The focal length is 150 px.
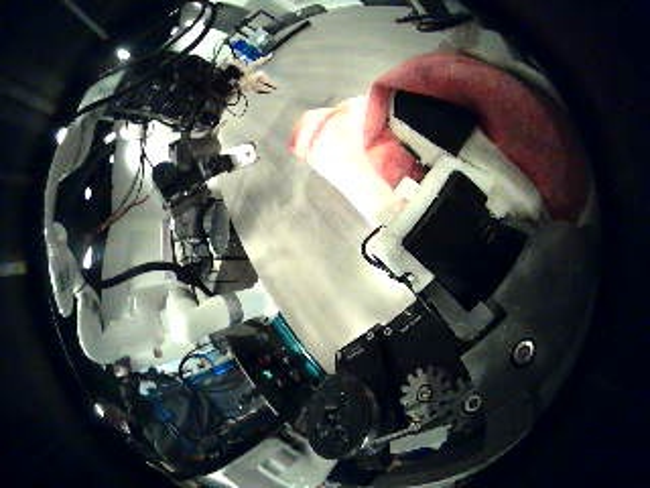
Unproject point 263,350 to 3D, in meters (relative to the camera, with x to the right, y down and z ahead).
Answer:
(-0.229, 0.449, 0.514)

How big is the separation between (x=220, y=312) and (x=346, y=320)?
317mm

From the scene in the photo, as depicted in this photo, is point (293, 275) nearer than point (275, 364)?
Yes

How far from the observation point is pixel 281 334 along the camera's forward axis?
0.468 metres

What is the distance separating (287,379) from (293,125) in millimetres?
773

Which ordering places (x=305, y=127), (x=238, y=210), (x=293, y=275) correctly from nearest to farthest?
1. (x=305, y=127)
2. (x=293, y=275)
3. (x=238, y=210)

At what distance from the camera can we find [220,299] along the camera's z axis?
352mm

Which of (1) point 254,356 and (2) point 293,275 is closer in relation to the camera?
(2) point 293,275

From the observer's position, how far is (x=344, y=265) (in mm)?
248

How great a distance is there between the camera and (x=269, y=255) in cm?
35.4

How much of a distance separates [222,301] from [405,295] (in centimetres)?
42.1

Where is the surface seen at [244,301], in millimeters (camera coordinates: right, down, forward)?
(-216, 179, 398)

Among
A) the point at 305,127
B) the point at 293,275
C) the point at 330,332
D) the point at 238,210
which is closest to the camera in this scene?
the point at 305,127

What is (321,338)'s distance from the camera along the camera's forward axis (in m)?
0.274

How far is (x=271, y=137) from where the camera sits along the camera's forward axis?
0.357m

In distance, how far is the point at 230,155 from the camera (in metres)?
0.164

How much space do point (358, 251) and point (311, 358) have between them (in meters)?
0.395

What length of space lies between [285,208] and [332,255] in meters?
0.147

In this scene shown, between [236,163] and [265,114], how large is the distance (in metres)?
0.370

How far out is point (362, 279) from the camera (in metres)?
0.231

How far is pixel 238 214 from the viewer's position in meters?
0.439

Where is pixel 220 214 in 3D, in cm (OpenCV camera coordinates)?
(-93.3, -24.0, 127.7)

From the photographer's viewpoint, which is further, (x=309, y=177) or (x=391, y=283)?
(x=309, y=177)
